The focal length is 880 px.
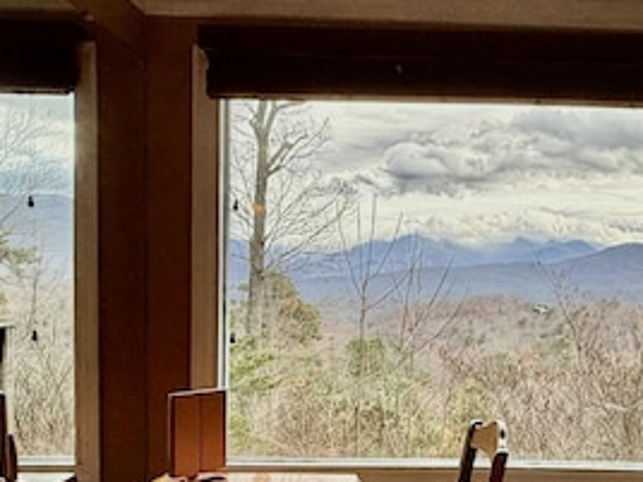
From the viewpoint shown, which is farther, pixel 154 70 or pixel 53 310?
pixel 154 70

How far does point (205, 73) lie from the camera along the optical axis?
316 cm

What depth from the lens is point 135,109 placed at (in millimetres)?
3073

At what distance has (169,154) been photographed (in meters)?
3.17

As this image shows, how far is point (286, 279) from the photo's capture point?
320 cm

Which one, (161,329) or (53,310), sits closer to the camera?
(53,310)

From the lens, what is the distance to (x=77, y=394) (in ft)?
8.94

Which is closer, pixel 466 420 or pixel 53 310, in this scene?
pixel 53 310

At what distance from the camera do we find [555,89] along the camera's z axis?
2935 mm

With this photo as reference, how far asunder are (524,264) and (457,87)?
665 millimetres

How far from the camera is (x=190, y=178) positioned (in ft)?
10.4

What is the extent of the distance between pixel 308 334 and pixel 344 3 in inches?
44.8

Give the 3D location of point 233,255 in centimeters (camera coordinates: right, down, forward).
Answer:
(-29, 6, 321)

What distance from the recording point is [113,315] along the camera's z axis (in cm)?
290

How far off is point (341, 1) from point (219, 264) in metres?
0.98

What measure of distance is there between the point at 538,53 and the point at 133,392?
1756 millimetres

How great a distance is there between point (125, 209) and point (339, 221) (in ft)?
2.31

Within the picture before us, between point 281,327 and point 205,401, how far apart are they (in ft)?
1.95

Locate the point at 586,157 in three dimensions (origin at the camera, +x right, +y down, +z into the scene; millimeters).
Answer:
(943, -303, 3080)

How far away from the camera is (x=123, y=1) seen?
2982 millimetres

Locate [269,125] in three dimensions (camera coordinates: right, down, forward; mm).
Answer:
(-166, -395, 3208)
